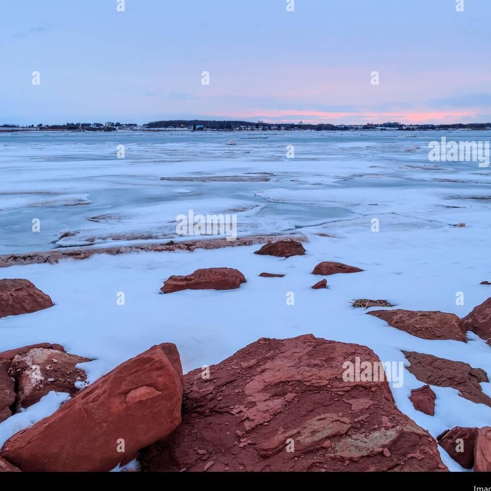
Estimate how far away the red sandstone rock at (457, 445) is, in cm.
249.2
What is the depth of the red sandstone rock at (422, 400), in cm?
298.8
